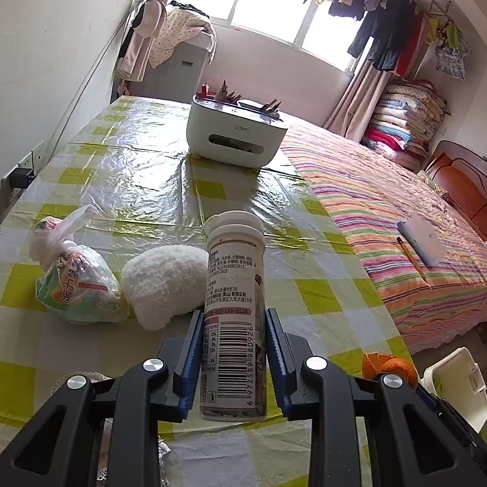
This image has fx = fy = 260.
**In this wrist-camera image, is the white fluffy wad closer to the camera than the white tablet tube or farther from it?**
Farther.

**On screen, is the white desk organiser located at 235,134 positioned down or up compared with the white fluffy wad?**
Up.

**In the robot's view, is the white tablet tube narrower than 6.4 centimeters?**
Yes.

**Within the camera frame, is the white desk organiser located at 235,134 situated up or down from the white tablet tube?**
Up.

